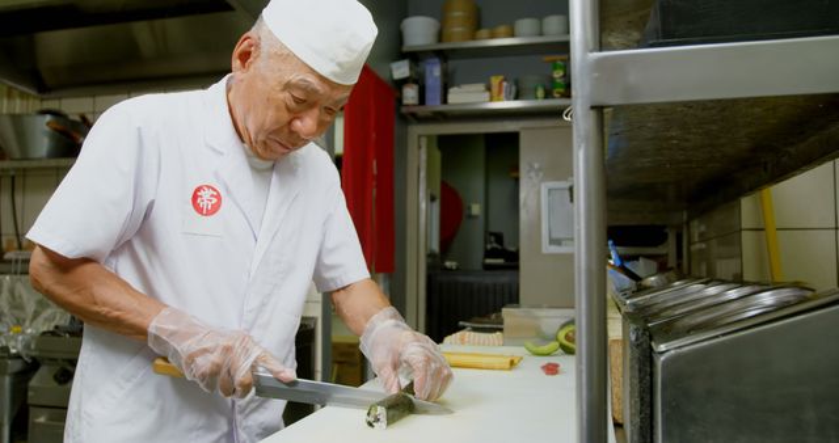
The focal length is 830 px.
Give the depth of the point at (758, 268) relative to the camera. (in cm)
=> 150.0
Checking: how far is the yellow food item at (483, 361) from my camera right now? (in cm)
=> 136.7
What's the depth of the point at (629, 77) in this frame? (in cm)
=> 70.8
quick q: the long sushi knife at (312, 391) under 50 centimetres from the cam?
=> No.
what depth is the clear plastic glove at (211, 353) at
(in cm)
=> 106.5
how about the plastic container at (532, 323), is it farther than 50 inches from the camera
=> Yes.
